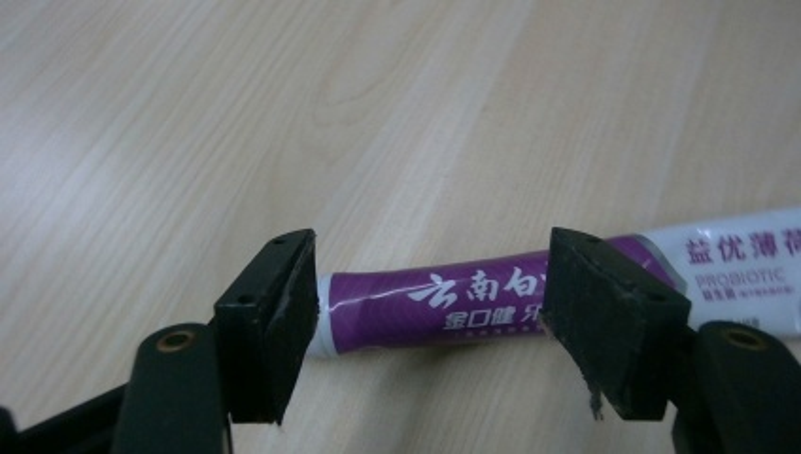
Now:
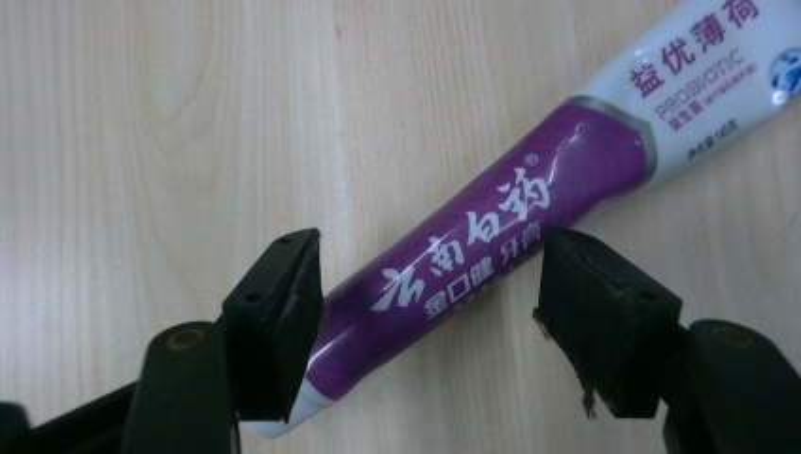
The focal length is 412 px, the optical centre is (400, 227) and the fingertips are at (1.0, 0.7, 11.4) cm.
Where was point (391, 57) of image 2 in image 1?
[513, 145]
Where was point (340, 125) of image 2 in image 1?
[449, 170]
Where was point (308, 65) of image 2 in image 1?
[450, 119]
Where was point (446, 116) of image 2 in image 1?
[531, 205]
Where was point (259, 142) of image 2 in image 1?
[384, 151]
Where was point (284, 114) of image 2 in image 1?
[413, 141]
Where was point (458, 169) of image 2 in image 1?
[519, 245]
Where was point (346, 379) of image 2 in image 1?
[359, 338]
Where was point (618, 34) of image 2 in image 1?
[693, 215]
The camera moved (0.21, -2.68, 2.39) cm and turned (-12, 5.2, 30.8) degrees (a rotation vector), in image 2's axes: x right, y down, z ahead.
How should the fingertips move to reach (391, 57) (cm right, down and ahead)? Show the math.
In image 1: (513, 145)
Lens distortion: small
With the camera's turn undone = (513, 145) rotated by (12, -5.2, -30.8) degrees = (398, 15)
Disparity in y = 15 - 57 = -42 px
Pixels from centre = 15 - 227 = -212 px
Depth = (focal length * move down - pixels from centre * move ahead) / disparity = (412 * (-2.68) - (-212) * 2.39) / (-42) = (-1104.16 - (-506.68)) / (-42) = -597.48 / (-42) = 14.2 cm
Right of the camera = (x - centre x) * depth / focal length = (391 - 400) * 14.2 / 412 = -0.3 cm
Down from the camera = (y - centre y) * depth / focal length = (57 - 227) * 14.2 / 412 = -5.9 cm
From the fingertips = (right, down, depth) - fingertips = (-0.3, -5.9, 14.2) - (1.0, 0.7, 11.4) = (-1.3, -6.6, 2.8) cm
Would the fingertips close on that exact spot? no
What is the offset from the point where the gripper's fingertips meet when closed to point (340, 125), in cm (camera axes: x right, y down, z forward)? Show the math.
In image 1: (449, 170)
Lens distortion: small
With the camera's turn undone = (449, 170) rotated by (12, -5.2, -30.8) degrees = (353, 74)
Disparity in y = 74 - 125 = -51 px
Pixels from centre = 74 - 227 = -153 px
Depth = (focal length * move down - pixels from centre * move ahead) / disparity = (412 * (-2.68) - (-153) * 2.39) / (-51) = (-1104.16 - (-365.67)) / (-51) = -738.49 / (-51) = 14.5 cm
Right of the camera = (x - centre x) * depth / focal length = (340 - 400) * 14.5 / 412 = -2.1 cm
Down from the camera = (y - centre y) * depth / focal length = (125 - 227) * 14.5 / 412 = -3.6 cm
From the fingertips = (right, down, depth) - fingertips = (-2.1, -3.6, 14.5) - (1.0, 0.7, 11.4) = (-3.1, -4.3, 3.1) cm
Would the fingertips close on that exact spot? no
